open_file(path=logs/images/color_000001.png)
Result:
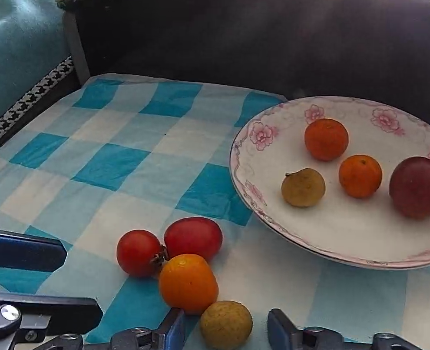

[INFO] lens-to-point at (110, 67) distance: 16.5 inches
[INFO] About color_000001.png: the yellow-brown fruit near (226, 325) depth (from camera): 5.5 inches
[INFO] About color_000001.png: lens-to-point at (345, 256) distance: 5.8 inches
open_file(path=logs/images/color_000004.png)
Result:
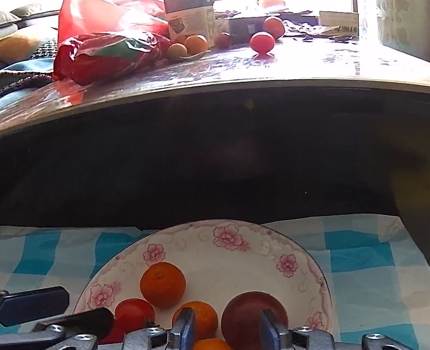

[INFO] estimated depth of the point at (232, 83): 8.9 inches
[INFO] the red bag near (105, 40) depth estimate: 13.2 inches
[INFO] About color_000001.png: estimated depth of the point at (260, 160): 9.3 inches
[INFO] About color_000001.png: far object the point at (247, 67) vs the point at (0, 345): the point at (247, 67)
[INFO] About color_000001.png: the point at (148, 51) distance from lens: 14.7 inches
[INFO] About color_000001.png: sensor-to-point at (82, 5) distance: 14.1 inches
